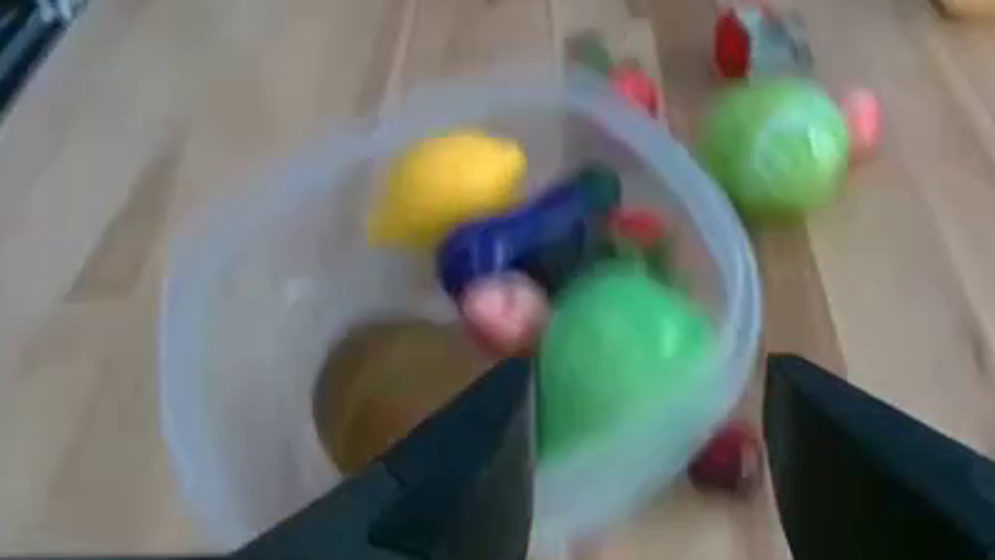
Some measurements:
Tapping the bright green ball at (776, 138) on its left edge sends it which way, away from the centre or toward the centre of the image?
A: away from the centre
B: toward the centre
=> A
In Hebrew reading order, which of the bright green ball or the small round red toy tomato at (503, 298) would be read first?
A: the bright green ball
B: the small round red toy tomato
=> A
